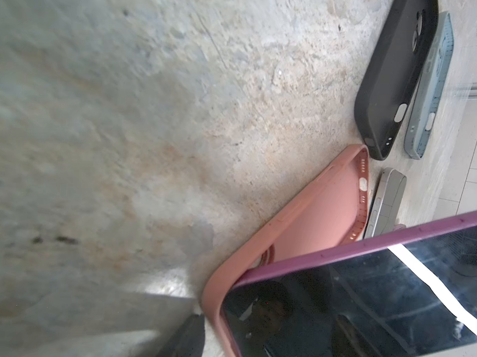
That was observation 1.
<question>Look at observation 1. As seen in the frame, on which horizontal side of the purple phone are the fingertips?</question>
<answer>left</answer>
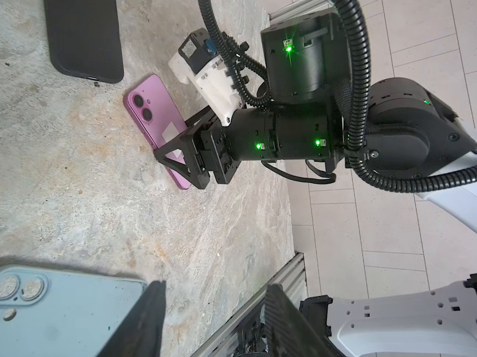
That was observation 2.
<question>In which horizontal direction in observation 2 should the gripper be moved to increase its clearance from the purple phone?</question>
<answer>right</answer>
